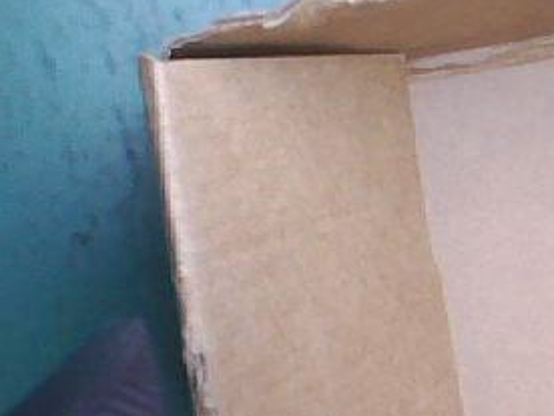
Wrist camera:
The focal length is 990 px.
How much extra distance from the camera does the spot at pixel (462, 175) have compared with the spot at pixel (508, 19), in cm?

~5.8 cm.

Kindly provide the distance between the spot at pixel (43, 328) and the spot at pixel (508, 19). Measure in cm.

~15.5 cm.

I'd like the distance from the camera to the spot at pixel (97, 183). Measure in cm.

~29.3 cm.

